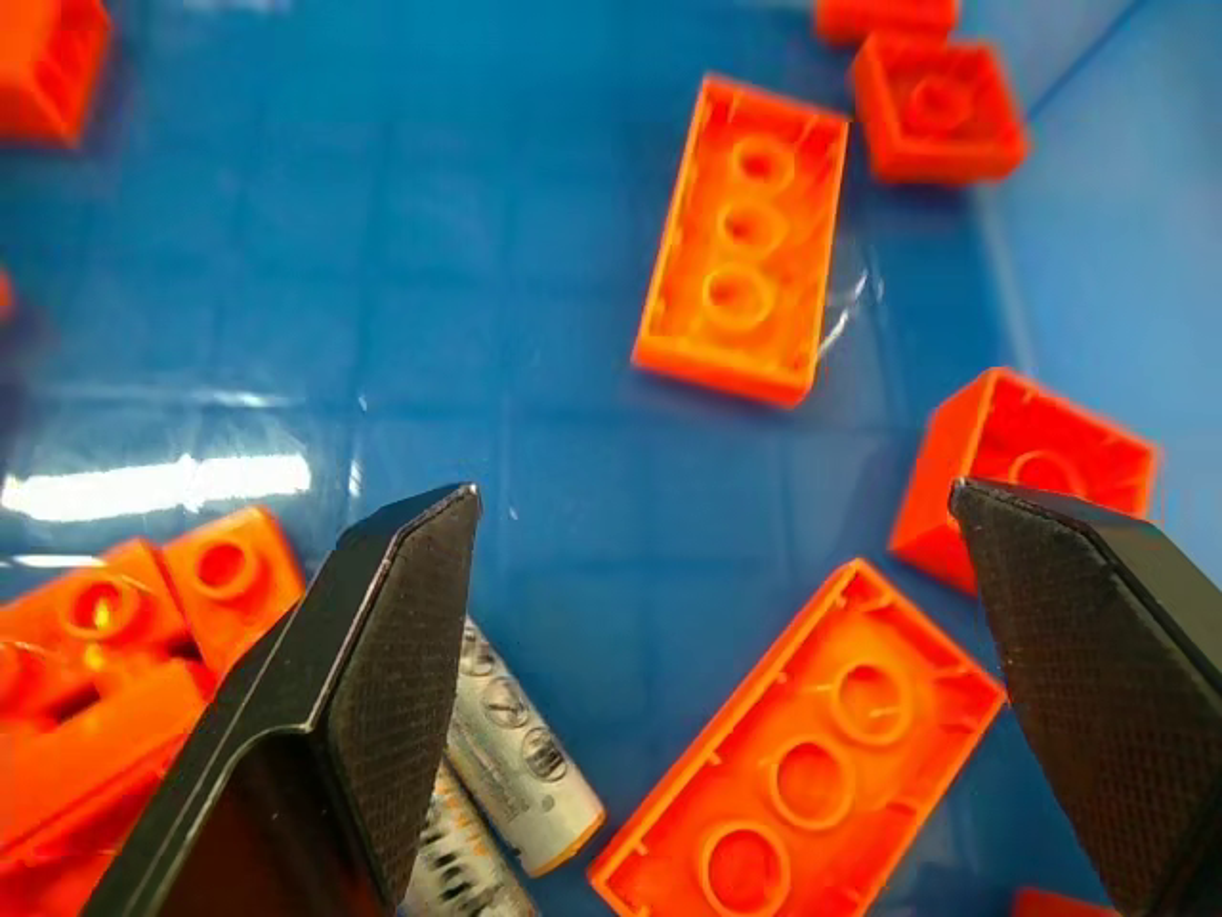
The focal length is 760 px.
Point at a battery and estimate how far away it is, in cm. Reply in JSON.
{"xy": [503, 749], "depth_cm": 11.3}
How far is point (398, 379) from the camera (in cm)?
14.0
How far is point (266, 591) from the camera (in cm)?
11.6
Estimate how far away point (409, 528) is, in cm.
8.2
